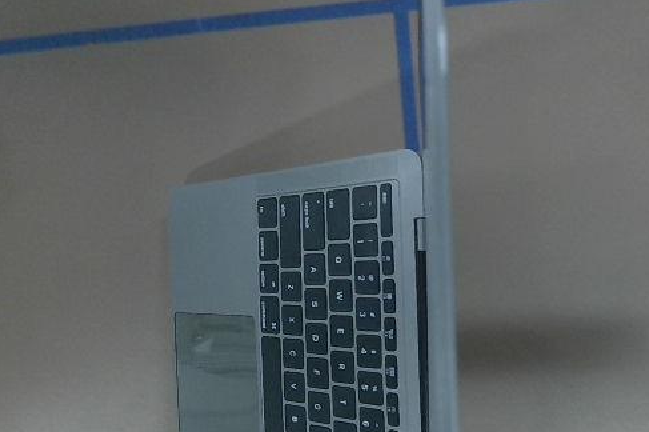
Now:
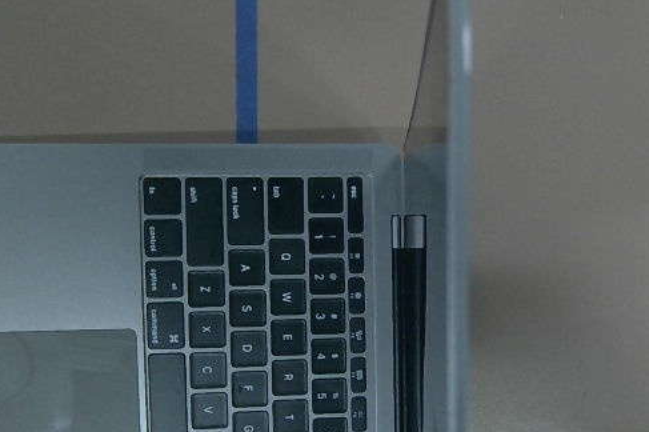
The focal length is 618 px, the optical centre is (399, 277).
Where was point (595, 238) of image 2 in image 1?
out of view
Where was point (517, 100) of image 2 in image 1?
[615, 190]
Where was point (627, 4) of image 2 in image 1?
out of view
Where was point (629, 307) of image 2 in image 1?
out of view
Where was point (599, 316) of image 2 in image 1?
out of view
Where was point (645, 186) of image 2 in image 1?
out of view
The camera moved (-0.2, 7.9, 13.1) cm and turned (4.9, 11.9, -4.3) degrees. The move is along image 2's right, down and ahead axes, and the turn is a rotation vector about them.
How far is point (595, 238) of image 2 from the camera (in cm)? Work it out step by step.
Match in image 1: out of view, so can't triangulate
Depth by eye ≈ 33.8 cm
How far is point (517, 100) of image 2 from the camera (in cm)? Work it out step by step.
Match in image 1: (615, 190)
Lens distortion: small
Without the rotation = (615, 190) rotated by (-4.9, -11.9, 4.3) degrees = (481, 257)
Disparity in y = 257 - 100 = 157 px
Pixels from centre = 257 - 277 = -20 px
Depth = (focal length * move down - pixels from centre * move ahead) / disparity = (618 * 7.9 - (-20) * 13.1) / 157 = (4882.2 - (-262)) / 157 = 5144.2 / 157 = 32.8 cm
